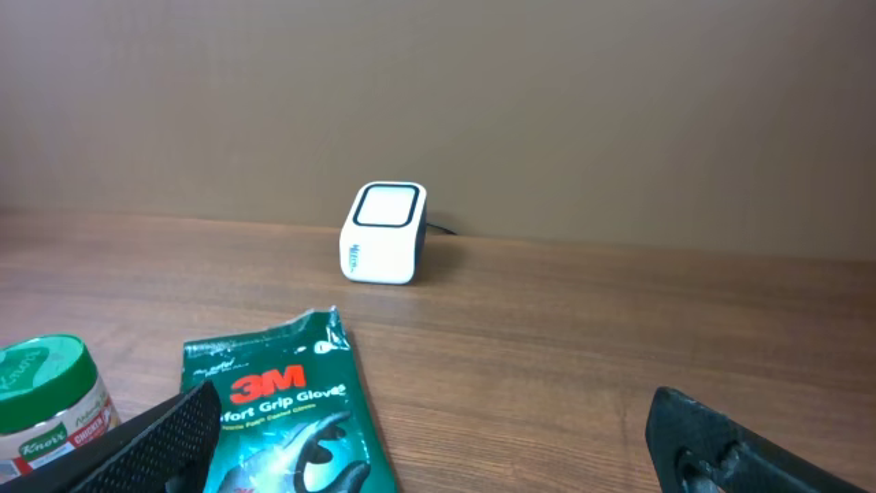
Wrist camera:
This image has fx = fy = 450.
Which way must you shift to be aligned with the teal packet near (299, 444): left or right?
left
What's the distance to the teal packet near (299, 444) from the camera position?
about 0.290 metres
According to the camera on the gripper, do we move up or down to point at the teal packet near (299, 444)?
down
